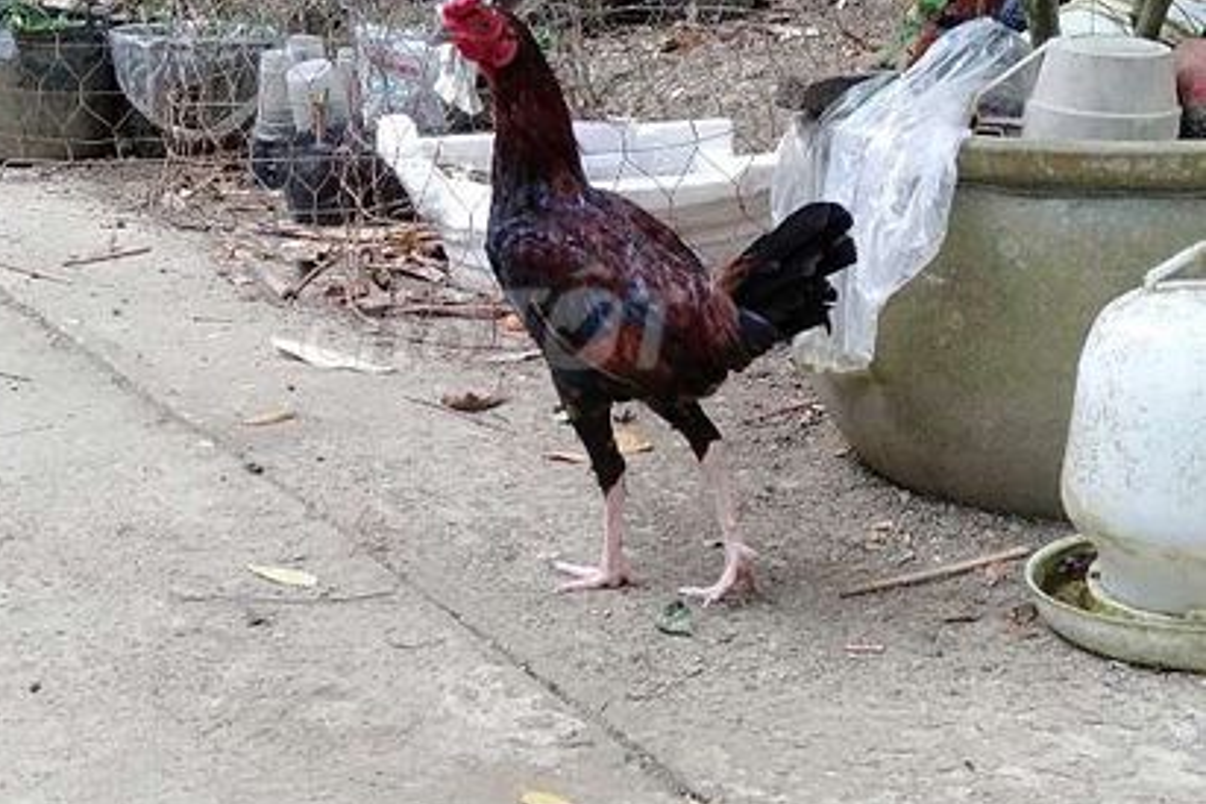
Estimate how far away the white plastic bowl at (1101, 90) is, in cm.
353.7
